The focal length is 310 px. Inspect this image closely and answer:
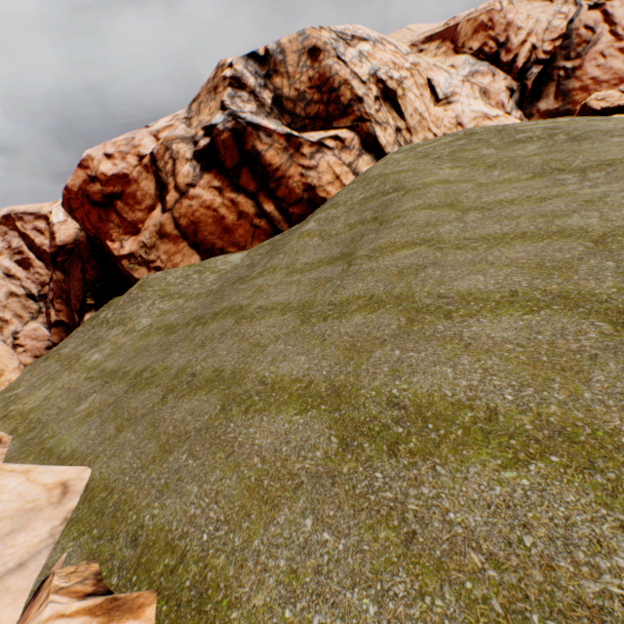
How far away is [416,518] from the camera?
3.19m

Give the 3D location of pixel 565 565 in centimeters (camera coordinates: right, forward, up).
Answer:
(202, 249, -203)

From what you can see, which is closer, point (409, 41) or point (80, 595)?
point (80, 595)

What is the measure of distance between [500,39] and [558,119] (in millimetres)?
23099

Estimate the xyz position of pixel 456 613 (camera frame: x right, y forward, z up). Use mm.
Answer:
(1157, 2494, -2412)

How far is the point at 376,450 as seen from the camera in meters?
4.05

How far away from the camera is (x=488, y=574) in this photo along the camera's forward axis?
8.59 ft

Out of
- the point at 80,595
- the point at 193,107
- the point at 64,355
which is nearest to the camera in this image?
the point at 80,595

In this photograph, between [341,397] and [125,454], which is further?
[125,454]

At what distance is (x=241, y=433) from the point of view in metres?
5.42

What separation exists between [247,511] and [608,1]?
5645 centimetres

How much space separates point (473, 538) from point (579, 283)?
16.4 feet

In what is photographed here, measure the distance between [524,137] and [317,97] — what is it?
14.4 meters

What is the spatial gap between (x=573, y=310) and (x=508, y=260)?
2335 mm

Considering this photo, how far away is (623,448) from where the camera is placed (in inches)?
121

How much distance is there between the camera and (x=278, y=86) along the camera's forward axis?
23.7 metres

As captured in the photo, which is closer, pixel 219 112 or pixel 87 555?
pixel 87 555

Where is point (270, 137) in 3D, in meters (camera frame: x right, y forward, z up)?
(-2.86, 21.56, 12.03)

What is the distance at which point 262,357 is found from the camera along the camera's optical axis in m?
7.59

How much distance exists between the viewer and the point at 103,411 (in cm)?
987

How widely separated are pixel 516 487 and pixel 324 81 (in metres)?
27.4

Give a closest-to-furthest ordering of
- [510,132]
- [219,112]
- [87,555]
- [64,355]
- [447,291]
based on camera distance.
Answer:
1. [87,555]
2. [447,291]
3. [510,132]
4. [64,355]
5. [219,112]

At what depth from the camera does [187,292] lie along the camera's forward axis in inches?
786
